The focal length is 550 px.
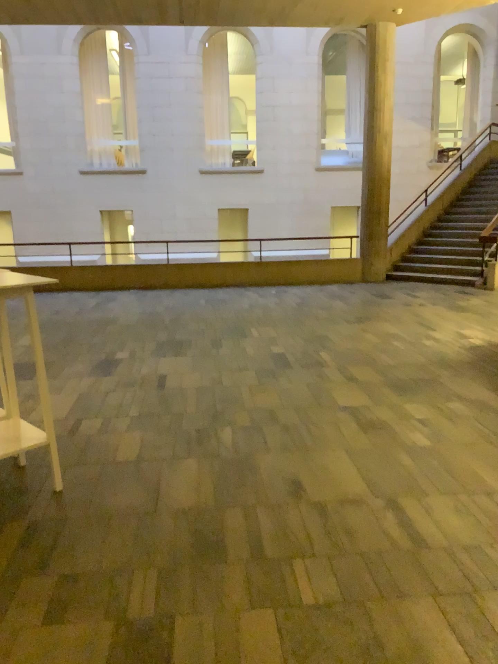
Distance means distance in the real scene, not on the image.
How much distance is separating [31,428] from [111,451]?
560 mm

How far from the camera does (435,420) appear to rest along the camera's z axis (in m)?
3.96

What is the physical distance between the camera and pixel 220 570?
2.38 metres

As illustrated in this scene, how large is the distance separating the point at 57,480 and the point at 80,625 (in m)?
1.08

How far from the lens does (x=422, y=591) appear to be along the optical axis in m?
2.23

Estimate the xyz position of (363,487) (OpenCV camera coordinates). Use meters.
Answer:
(0.63, 0.90, 3.05)

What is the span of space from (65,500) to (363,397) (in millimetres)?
2428

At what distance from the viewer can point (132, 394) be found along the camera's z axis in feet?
14.9

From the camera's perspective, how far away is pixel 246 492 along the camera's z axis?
119 inches

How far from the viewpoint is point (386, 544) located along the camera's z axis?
2.54 metres

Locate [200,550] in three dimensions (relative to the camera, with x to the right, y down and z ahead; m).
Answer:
(-0.22, 1.03, 2.53)

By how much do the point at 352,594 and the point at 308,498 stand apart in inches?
29.8

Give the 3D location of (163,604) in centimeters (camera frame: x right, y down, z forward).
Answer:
(-33, 110, 218)

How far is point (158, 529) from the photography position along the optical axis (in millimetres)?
2689

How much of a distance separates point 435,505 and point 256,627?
1247 millimetres

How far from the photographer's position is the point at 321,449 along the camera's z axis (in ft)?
11.6

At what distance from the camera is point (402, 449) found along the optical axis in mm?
3518
